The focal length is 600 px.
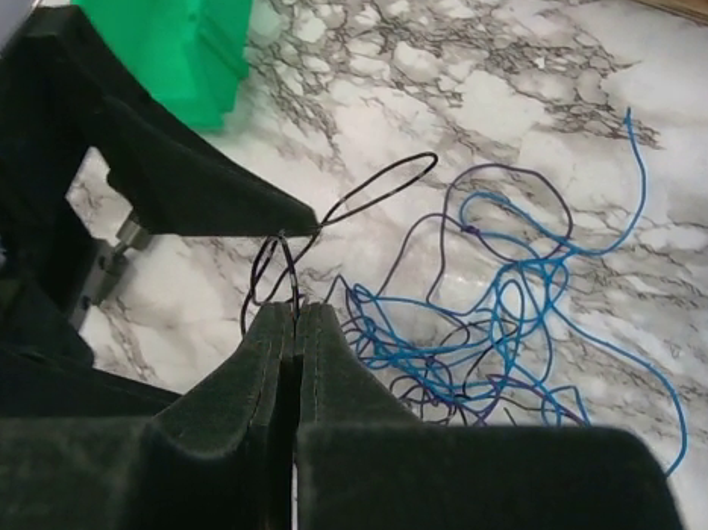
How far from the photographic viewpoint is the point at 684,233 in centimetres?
34.1

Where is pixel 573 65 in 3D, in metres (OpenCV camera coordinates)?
(0.140, -0.127, 0.379)

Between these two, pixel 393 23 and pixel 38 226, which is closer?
pixel 38 226

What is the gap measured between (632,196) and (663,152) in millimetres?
32

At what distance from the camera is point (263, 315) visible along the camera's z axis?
12.9 cm

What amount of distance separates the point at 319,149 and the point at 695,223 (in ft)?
0.786

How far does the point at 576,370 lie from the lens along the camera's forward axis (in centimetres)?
34.4

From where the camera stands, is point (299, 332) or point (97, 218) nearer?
point (299, 332)

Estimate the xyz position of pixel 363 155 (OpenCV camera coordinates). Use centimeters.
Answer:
(0.6, -7.6, 41.2)

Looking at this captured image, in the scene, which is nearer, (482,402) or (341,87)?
(482,402)

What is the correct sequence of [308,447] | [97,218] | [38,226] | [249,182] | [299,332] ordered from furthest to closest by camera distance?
[97,218], [249,182], [38,226], [299,332], [308,447]

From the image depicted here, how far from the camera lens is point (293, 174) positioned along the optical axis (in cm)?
42.6

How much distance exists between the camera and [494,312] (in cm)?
36.4

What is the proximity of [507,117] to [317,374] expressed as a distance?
12.97 inches

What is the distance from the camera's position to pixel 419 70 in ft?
1.350

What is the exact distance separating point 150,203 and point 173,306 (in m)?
0.211

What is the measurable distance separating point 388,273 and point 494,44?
0.170m

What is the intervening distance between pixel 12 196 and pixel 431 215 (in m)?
0.260

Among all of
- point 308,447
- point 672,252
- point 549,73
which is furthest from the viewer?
point 549,73

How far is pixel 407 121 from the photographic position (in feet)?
1.334

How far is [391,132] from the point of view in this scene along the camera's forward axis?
409mm

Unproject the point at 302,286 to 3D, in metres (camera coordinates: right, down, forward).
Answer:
(-0.035, 0.015, 0.406)

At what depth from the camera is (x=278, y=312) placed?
0.426 ft
